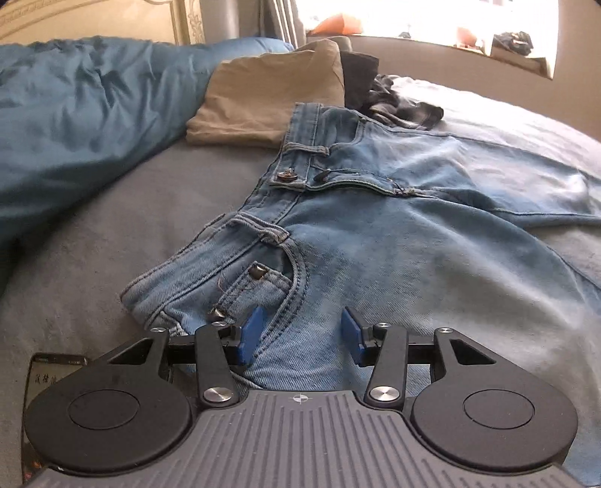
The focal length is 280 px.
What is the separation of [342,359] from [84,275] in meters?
0.24

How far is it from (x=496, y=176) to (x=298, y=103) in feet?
0.90

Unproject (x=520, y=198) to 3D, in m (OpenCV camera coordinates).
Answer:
(0.234, -0.051, 0.231)

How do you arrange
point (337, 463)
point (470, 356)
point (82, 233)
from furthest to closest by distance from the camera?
1. point (82, 233)
2. point (470, 356)
3. point (337, 463)

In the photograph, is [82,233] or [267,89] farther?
[267,89]

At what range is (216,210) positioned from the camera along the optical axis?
0.842ft

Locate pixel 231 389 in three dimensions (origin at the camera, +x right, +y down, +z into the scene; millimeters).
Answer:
(-18, 37, 65)

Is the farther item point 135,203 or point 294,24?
point 294,24

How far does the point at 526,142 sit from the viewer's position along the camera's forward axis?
36.5 centimetres

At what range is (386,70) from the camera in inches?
48.46

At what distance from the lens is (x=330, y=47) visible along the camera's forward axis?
40.8 cm

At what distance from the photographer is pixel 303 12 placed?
3.889 ft

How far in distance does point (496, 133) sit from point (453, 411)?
515mm

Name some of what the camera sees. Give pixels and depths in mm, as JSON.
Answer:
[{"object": "bed", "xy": [158, 210], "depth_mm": 266}, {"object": "jeans", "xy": [394, 240], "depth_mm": 191}]

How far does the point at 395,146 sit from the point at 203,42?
119.4 centimetres

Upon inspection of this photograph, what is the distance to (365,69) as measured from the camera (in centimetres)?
41.8

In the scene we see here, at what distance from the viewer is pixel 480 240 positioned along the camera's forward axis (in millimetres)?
178

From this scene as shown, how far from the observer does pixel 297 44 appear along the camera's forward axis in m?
1.21
